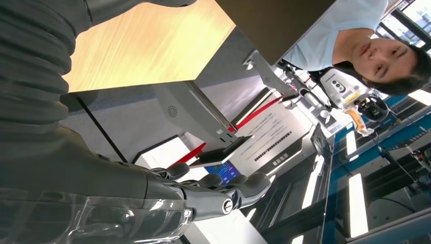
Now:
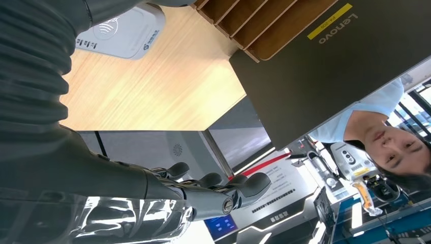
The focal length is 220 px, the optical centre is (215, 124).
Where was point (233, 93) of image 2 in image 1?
[216, 34]
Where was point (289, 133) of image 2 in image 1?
[280, 46]
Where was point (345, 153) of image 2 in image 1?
[335, 83]
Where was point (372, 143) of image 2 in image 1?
[359, 58]
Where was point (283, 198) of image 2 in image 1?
[281, 142]
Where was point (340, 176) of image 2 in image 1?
[333, 106]
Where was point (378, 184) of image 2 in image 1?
[369, 106]
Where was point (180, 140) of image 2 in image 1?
[172, 101]
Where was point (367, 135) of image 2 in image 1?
[354, 52]
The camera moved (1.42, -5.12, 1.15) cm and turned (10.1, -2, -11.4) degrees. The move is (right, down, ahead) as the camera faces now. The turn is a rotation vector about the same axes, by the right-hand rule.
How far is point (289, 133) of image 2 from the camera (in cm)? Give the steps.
In image 1: (280, 46)
Lens distortion: small
With the camera's turn undone = (280, 46) rotated by (-10.1, 2, 11.4) degrees = (296, 101)
Parallax in y = 101 - 133 = -32 px
Pixels from centre = 101 - 124 = -23 px
Depth = (focal length * move down - pixels from centre * move ahead) / parallax = (220 * (-5.12) - (-23) * 1.15) / (-32) = (-1126.4 - (-26.45)) / (-32) = -1099.95 / (-32) = 34.4 cm
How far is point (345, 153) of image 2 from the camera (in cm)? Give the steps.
In image 1: (335, 83)
Lens distortion: small
With the camera's turn undone = (335, 83) rotated by (-10.1, 2, 11.4) degrees = (346, 147)
Parallax in y = 147 - 153 = -6 px, too small to triangulate
Depth by eye ≈ 177.0 cm
